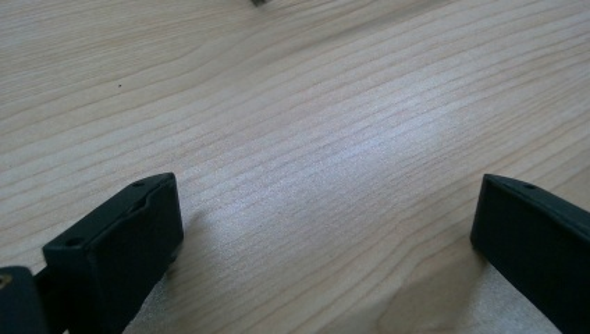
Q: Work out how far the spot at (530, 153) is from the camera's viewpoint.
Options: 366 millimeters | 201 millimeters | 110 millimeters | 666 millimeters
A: 110 millimeters
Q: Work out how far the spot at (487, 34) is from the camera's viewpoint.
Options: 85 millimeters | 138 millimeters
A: 138 millimeters
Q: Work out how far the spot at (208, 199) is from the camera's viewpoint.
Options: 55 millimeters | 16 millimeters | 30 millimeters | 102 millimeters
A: 102 millimeters
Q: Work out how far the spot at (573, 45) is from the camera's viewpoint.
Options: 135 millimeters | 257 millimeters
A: 135 millimeters
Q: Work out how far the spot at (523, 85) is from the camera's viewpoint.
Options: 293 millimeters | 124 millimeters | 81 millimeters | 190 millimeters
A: 124 millimeters
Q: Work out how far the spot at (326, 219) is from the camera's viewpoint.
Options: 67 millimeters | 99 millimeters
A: 99 millimeters
